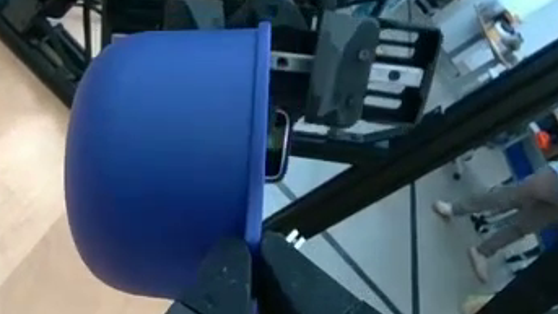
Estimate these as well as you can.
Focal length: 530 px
Q: Which is the closer of the two, the cup located at (163, 152) or the surface at (469, 25)? Reply in plain English.
A: Measured from the camera, the closer of the cup located at (163, 152) and the surface at (469, 25) is the cup located at (163, 152).
Q: How much distance separates the camera from the surface at (342, 256) (centimetres)? Round it. Reply in plain English.
A: The distance between the lens and the surface at (342, 256) is 276 cm.
Q: What's the length of the vector from the surface at (106, 126) to the surface at (187, 254) (centimetres)? Round it. Reply in plain English.
A: The surface at (187, 254) lies at a distance from the surface at (106, 126) of about 3 cm.
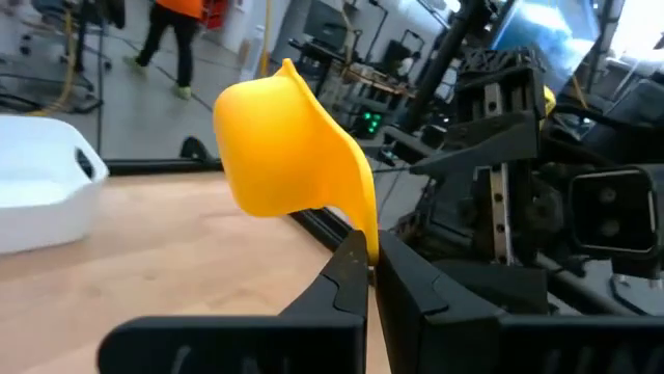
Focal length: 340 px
Q: Which is the closer of the two, the surface at (221, 309) or the surface at (522, 154)? Reply in plain English.
A: Measured from the camera, the closer of the surface at (221, 309) and the surface at (522, 154) is the surface at (522, 154).
Q: How much distance separates the camera from the yellow measuring cup located at (292, 145) (centimetres)? Round it. Reply in plain English.
A: The distance between the lens and the yellow measuring cup located at (292, 145) is 14 cm.
Q: What's the length of the vector from the yellow measuring cup located at (292, 145) to the surface at (643, 34) (centimetres)? Round it. Reply in plain English.
A: The surface at (643, 34) lies at a distance from the yellow measuring cup located at (292, 145) of about 505 cm.
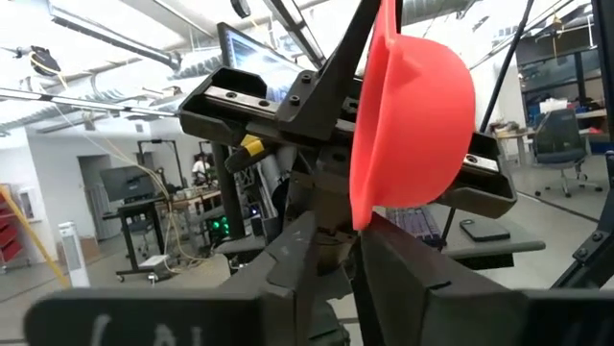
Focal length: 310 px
Q: Which is the closer of the two, the surface at (123, 26) or the red cup located at (413, 106)? Reply in plain English.
A: Measured from the camera, the closer of the surface at (123, 26) and the red cup located at (413, 106) is the red cup located at (413, 106).
Q: How much distance separates the camera from the surface at (553, 147) (centimetres)? Round it. Reply in plain English.
A: The distance between the lens and the surface at (553, 147) is 409 cm.
Q: What's the length of the vector from the surface at (257, 70) to the red cup located at (413, 106) (centimetres)? Round it. Reply in plain English.
A: The red cup located at (413, 106) lies at a distance from the surface at (257, 70) of about 83 cm.
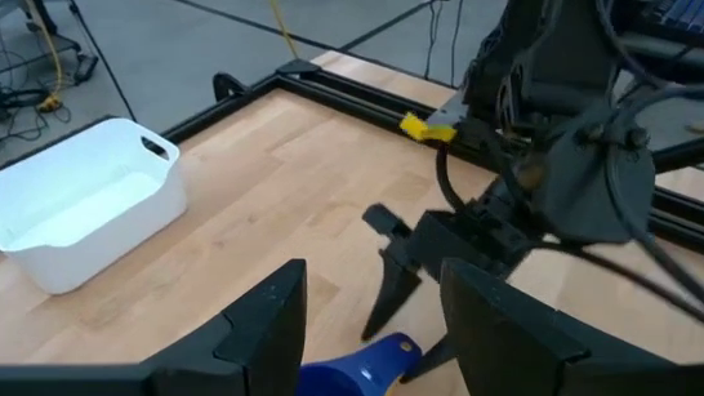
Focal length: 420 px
Q: Which is the closer of the two, the surface at (401, 354) or the surface at (285, 372)? Reply in plain English.
A: Measured from the camera, the closer of the surface at (401, 354) and the surface at (285, 372) is the surface at (285, 372).
Q: How much distance separates the camera from the surface at (346, 92) (centimetres)? Round it. Reply in plain English.
A: The distance between the lens and the surface at (346, 92) is 72 cm.
Q: What's the length of the vector from the surface at (346, 92) to the surface at (555, 198) (centimetres)? Round it. Reply in plain English.
A: The surface at (555, 198) lies at a distance from the surface at (346, 92) of about 52 cm.
